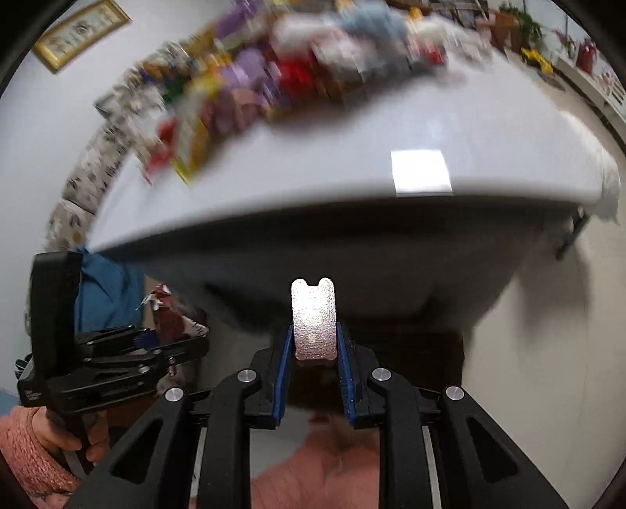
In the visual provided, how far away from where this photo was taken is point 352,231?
0.620ft

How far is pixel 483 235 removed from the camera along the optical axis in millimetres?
169

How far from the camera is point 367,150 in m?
0.15

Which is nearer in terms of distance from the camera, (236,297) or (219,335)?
(236,297)

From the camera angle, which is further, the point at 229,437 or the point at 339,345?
the point at 339,345

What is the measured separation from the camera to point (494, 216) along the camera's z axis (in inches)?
5.45

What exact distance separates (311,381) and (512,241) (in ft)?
1.34

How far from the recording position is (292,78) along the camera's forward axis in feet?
0.53

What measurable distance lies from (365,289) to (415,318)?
7.56 inches

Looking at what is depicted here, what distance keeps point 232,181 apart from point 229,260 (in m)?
0.12

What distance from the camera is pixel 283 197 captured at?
162 mm

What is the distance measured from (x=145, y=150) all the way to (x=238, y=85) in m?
0.18

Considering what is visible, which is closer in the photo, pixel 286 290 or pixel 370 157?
pixel 370 157

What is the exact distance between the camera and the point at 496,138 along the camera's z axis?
0.401 feet

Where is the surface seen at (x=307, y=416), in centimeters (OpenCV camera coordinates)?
(-2.8, 52.6, 76.5)

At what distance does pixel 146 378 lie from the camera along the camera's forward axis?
0.353 ft

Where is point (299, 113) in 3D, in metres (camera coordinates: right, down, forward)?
(-0.016, -0.154, 0.196)
